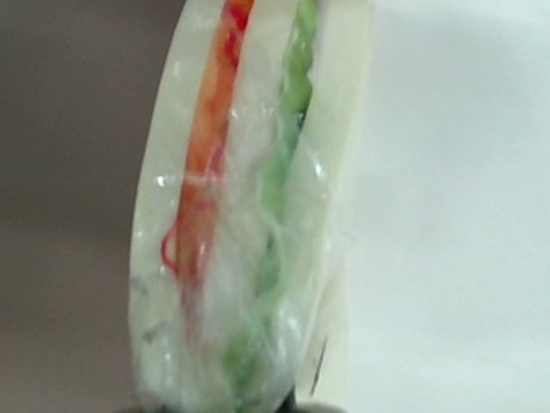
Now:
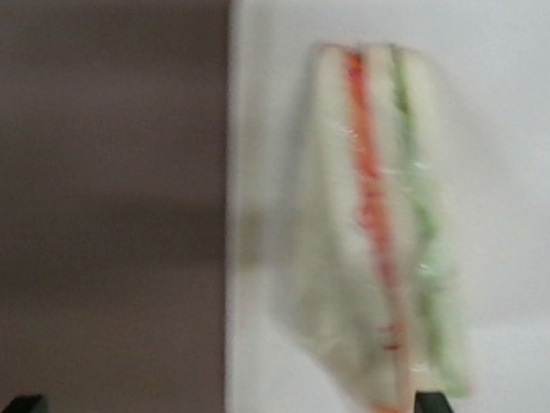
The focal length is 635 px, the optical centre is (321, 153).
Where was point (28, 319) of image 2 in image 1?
[34, 255]
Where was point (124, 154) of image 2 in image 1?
hidden
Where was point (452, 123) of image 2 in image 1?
[532, 133]
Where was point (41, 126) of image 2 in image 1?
[85, 54]
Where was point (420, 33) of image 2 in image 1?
[521, 30]
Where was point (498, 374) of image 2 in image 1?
[517, 397]
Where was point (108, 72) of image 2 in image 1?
[170, 9]
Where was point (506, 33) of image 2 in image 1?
out of view
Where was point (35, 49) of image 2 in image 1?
out of view
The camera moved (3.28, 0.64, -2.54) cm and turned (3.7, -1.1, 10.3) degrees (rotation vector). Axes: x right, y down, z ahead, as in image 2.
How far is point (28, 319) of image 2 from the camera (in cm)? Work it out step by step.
In image 1: (34, 255)
Lens distortion: small
Corrected for the turn = (34, 255) rotated by (-3.7, 1.1, -10.3) degrees = (71, 346)
Parallax in x = 71 - 28 = 43 px
Pixels from centre = 71 - 321 = -250 px
Depth = (focal length * move right - pixels from centre * move ahead) / parallax = (635 * 3.28 - (-250) * (-2.54)) / 43 = (2082.8 - 635) / 43 = 1447.8 / 43 = 33.7 cm
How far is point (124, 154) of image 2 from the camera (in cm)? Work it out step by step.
In image 1: hidden, so can't triangulate
Depth ~ 31.0 cm
